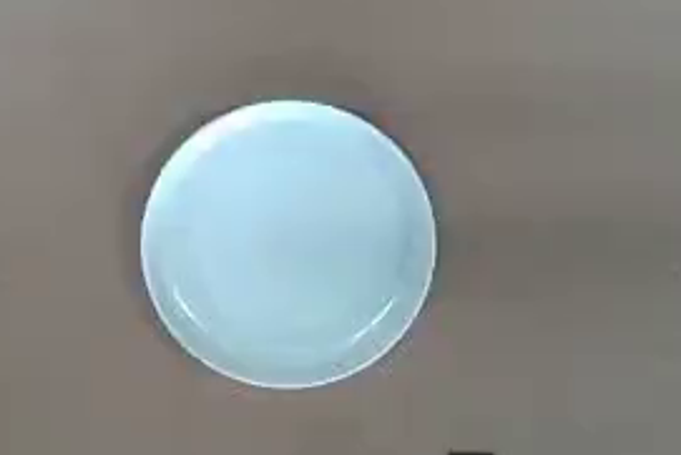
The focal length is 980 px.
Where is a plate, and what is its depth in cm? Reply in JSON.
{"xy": [287, 242], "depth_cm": 62.2}
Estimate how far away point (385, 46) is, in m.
0.612
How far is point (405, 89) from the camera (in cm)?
61.5
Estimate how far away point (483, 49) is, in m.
0.610
